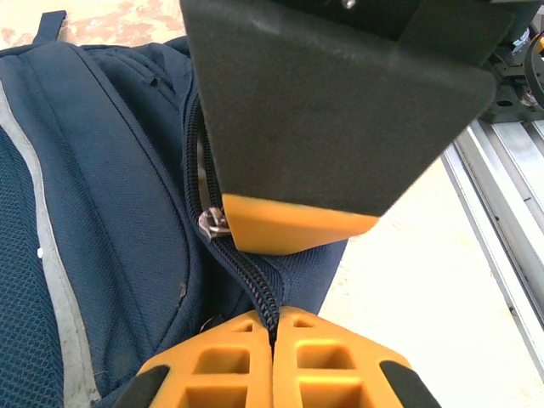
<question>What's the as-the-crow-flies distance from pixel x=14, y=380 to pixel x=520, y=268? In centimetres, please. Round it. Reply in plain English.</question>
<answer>The Euclidean distance from pixel x=14, y=380 to pixel x=520, y=268 measures 24 centimetres.</answer>
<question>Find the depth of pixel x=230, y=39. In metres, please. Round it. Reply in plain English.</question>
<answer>The distance between the lens and pixel x=230, y=39 is 0.04 metres.</answer>
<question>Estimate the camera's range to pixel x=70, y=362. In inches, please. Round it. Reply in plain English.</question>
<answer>The camera sees pixel x=70, y=362 at a depth of 4 inches.</answer>
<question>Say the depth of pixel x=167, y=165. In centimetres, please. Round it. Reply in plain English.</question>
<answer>Pixel x=167, y=165 appears at a camera distance of 14 centimetres.</answer>
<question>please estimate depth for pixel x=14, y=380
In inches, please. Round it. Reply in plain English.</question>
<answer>Pixel x=14, y=380 lies at roughly 4 inches from the camera.</answer>
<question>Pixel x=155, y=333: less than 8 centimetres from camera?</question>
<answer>No.</answer>
